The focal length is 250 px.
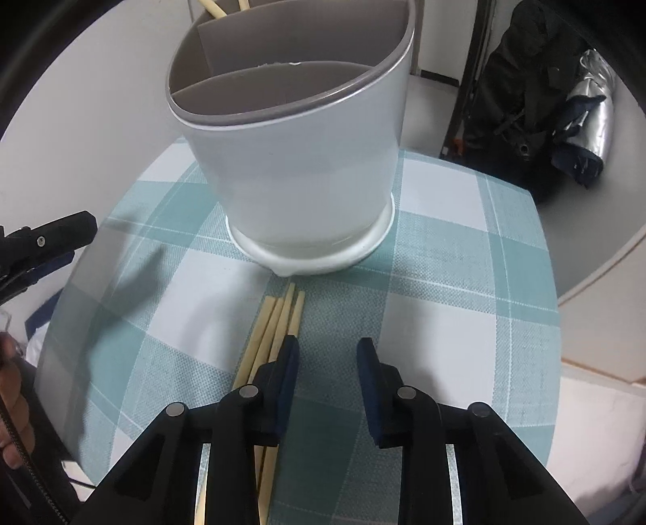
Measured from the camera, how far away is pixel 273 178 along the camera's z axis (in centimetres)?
8.5

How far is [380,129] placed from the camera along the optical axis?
0.08 m

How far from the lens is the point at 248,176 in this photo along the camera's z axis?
3.36 inches

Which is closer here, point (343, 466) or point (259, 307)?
point (343, 466)

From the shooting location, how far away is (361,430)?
10.9cm

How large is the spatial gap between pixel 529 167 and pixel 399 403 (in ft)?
1.20

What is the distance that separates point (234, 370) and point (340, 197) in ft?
0.35

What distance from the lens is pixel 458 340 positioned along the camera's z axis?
0.13 metres

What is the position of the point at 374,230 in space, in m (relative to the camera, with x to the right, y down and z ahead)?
(0.026, -0.028, 0.142)

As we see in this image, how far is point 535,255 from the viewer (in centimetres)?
15.6

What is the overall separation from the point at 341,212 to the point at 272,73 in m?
0.07

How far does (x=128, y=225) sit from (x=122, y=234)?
0.035ft

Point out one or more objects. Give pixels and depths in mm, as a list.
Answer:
- utensil holder (307, 178): 87 mm
- loose chopsticks (279, 323): 137 mm

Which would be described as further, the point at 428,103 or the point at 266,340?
the point at 428,103

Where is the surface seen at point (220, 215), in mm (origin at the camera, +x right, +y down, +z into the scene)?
(-88, -51, 181)

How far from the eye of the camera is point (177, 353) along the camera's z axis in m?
0.13

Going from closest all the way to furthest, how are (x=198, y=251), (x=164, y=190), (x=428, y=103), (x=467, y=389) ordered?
(x=467, y=389) → (x=198, y=251) → (x=164, y=190) → (x=428, y=103)

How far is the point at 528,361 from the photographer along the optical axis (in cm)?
11.7
